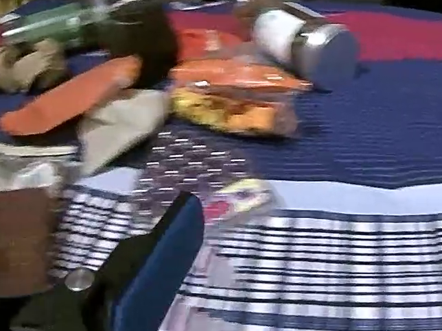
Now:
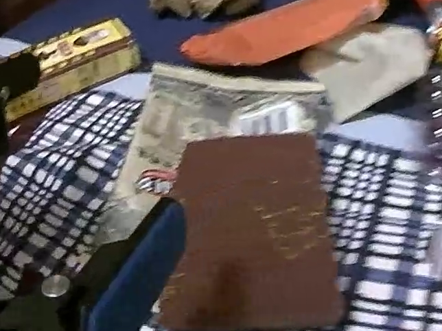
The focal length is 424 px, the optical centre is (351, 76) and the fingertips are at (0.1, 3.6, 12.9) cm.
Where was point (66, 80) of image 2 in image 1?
out of view
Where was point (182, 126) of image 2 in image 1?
out of view
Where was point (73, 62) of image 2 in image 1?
out of view
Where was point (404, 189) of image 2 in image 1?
[118, 226]
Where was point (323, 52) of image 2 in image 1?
[88, 118]
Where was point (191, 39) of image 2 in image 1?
[6, 114]
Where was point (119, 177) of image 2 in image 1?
out of view
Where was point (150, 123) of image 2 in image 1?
out of view
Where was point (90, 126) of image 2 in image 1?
out of view
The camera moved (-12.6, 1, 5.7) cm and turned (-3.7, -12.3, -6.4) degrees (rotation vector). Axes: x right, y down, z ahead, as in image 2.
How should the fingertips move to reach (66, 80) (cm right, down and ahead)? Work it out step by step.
Match in image 1: out of view, so can't triangulate
Depth ≈ 23.8 cm
Right of the camera ≈ -19.1 cm
Down from the camera ≈ 0.3 cm
From the fingertips = (right, down, depth) - fingertips = (-19.1, 0.3, 23.8) - (0.1, 3.6, 12.9) = (-19.2, -3.3, 10.9) cm
Between the fingers? no
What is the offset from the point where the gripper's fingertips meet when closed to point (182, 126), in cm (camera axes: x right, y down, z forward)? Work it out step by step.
Match in image 1: out of view, so can't triangulate
Depth ≈ 20.6 cm
Right of the camera ≈ -8.7 cm
Down from the camera ≈ 2.6 cm
From the fingertips = (right, down, depth) - fingertips = (-8.7, 2.6, 20.6) - (0.1, 3.6, 12.9) = (-8.8, -1.0, 7.7) cm
Between the fingers? no
